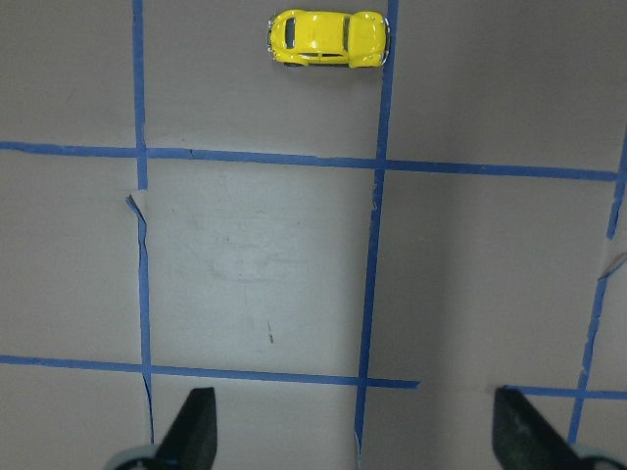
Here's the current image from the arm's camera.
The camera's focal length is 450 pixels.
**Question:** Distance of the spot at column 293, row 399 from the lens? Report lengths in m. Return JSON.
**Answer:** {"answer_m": 0.514}

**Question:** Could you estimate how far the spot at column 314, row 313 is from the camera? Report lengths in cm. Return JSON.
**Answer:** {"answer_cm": 49.2}

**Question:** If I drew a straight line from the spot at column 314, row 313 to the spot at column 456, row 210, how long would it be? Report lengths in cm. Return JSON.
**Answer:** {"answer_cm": 18.4}

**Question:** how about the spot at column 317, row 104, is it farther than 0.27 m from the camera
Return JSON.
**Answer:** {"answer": true}

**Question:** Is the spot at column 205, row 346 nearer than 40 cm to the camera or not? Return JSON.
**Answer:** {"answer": false}

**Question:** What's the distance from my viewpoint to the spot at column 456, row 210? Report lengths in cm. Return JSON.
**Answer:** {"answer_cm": 46.4}

